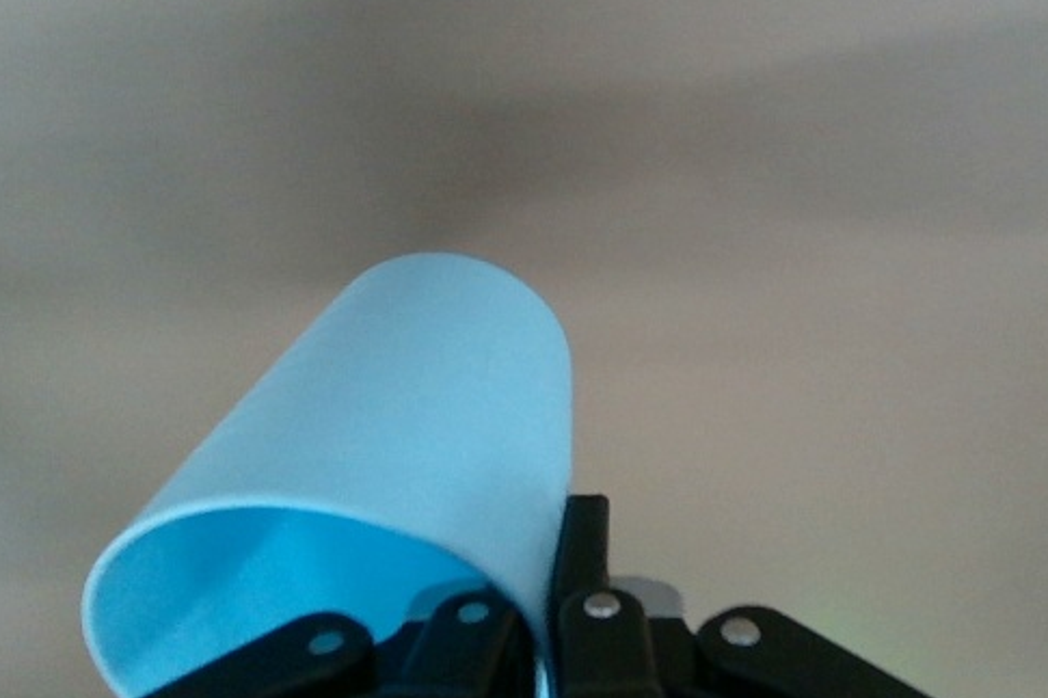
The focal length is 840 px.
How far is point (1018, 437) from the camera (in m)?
0.35
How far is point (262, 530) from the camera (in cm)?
16.8
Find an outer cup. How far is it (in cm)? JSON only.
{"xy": [390, 470], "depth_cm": 12.1}
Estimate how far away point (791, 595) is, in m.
0.44
